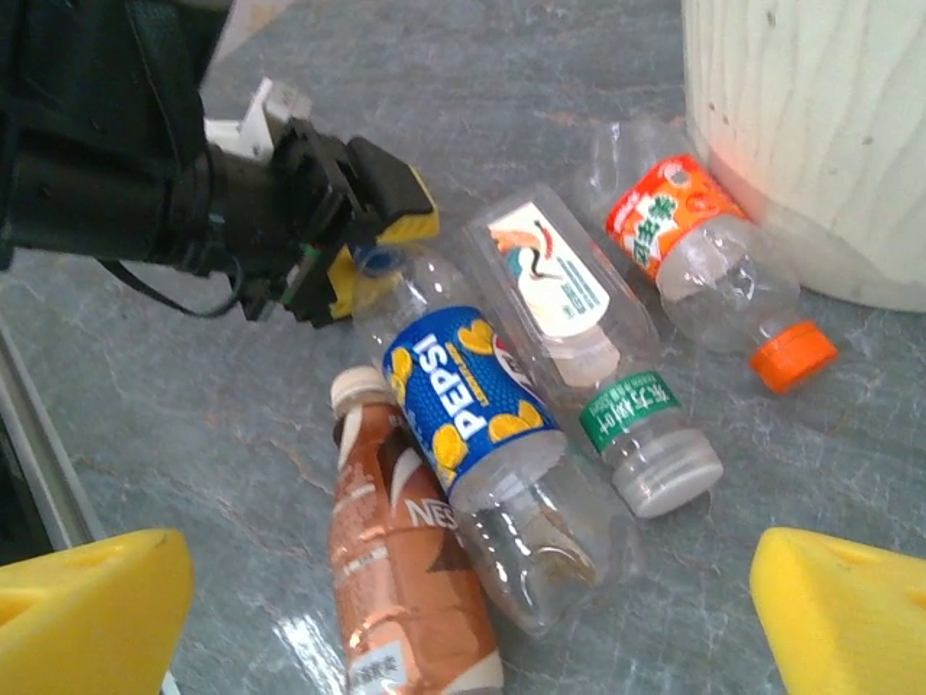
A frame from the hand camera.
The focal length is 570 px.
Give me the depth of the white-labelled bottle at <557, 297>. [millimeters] ~248 mm
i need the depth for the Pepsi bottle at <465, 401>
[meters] ~0.238 m
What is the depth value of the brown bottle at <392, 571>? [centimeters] ~21.2 cm
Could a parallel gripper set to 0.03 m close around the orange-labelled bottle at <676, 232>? no
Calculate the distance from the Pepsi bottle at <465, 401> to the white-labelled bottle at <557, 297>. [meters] ~0.061 m
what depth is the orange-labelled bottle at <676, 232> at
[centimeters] ~24.8 cm
